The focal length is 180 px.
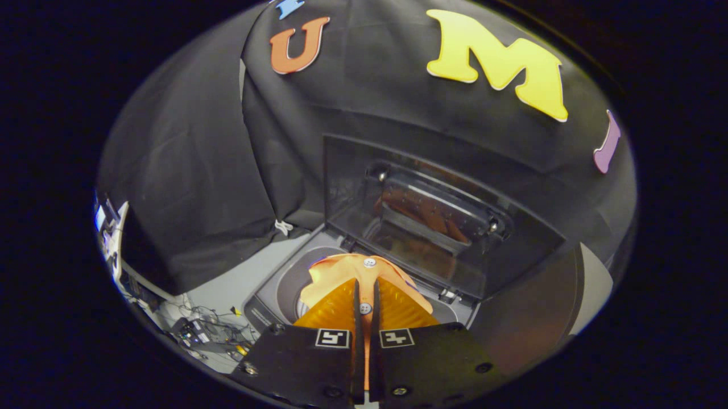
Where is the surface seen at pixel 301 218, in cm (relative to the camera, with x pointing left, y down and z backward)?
(47.5, 9.3, -121.7)

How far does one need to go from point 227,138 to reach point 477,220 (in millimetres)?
1032

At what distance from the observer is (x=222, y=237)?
3.148 feet

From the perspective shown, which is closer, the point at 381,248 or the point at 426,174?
the point at 426,174

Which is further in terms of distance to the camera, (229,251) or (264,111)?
(229,251)

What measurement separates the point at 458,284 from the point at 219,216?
1.25m

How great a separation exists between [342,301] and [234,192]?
42.88 inches

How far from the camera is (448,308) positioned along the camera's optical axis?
264 millimetres

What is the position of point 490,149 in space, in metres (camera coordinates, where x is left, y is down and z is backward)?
(-0.329, -0.180, -0.392)

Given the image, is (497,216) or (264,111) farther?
(264,111)

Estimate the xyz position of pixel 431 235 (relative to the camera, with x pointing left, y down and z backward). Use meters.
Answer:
(-0.088, 0.046, -0.247)

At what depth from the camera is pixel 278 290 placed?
0.26 meters

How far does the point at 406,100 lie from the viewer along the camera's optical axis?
16.40 inches

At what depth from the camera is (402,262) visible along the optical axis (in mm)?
308

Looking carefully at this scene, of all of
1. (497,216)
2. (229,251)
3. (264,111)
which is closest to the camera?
(497,216)

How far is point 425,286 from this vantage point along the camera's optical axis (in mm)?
303

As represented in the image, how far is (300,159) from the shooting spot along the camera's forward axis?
2.520 feet

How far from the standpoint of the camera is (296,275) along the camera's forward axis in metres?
0.29

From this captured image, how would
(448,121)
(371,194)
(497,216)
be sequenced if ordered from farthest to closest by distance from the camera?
(448,121)
(371,194)
(497,216)

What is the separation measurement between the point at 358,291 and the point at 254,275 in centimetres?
138.7

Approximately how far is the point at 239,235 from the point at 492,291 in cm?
143.7

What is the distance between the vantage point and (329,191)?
29.6 cm

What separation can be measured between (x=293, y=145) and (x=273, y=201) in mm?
567
